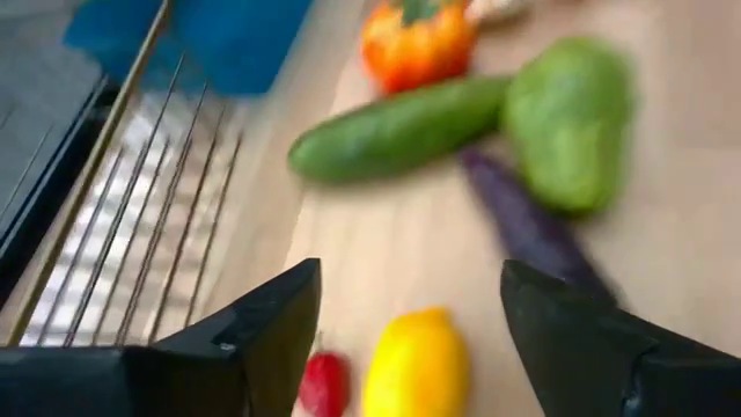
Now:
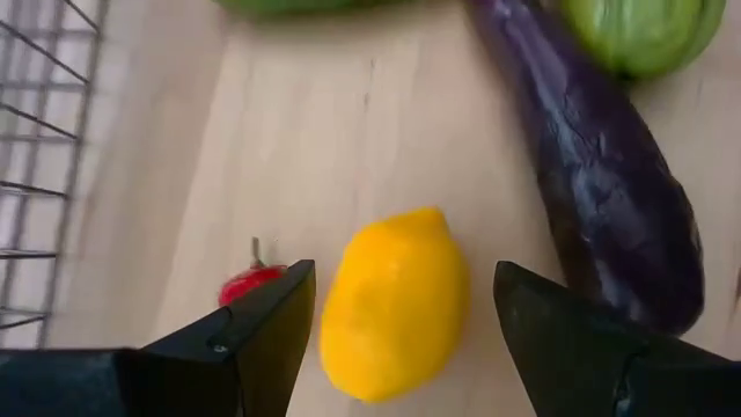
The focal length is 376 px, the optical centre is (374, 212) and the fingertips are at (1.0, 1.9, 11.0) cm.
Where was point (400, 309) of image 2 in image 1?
[420, 378]
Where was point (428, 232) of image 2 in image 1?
[439, 321]
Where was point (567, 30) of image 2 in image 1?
[523, 185]
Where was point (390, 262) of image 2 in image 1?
[411, 342]
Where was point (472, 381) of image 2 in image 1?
out of view
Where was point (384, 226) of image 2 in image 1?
[408, 317]
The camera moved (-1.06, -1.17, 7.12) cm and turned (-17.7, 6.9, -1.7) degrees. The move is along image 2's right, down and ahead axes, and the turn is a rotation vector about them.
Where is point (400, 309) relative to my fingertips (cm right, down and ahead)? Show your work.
Match in image 1: (420, 378)
Lens distortion: small
With the camera's turn undone = (420, 378) rotated by (17.7, -6.9, 1.7) degrees = (369, 252)
Parallax in y = 252 - 309 = -57 px
Pixels from centre = 252 - 212 = 40 px
Depth = (focal length × move down - pixels from centre × move ahead) / parallax = (376 × (-1.17) - 40 × 7.12) / (-57) = (-439.92 - 284.8) / (-57) = -724.72 / (-57) = 12.7 cm
Right of the camera = (x - centre x) × depth / focal length = (400 - 374) × 12.7 / 376 = 0.9 cm
Down from the camera = (y - centre y) × depth / focal length = (309 - 212) × 12.7 / 376 = 3.3 cm
Offset = (right, down, depth) - fingertips = (0.9, 3.3, 12.7) - (1.0, 1.9, 11.0) = (-0.1, 1.4, 1.7) cm
Would closing now pinch that exact spot? no
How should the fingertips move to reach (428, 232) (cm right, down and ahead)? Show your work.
Match in image 1: (439, 321)
Lens distortion: small
With the camera's turn undone = (439, 321) rotated by (17.7, -6.9, 1.7) degrees = (390, 202)
Parallax in x = 390 - 428 = -38 px
Pixels from centre = 390 - 374 = 16 px
Depth = (focal length × move right - pixels from centre × move ahead) / parallax = (376 × (-1.06) - 16 × 7.12) / (-38) = (-398.56 - 113.92) / (-38) = -512.48 / (-38) = 13.5 cm
Right of the camera = (x - centre x) × depth / focal length = (428 - 374) × 13.5 / 376 = 1.9 cm
Down from the camera = (y - centre y) × depth / focal length = (232 - 212) × 13.5 / 376 = 0.7 cm
Offset = (right, down, depth) - fingertips = (1.9, 0.7, 13.5) - (1.0, 1.9, 11.0) = (0.9, -1.2, 2.5) cm
Would closing now pinch that exact spot? no
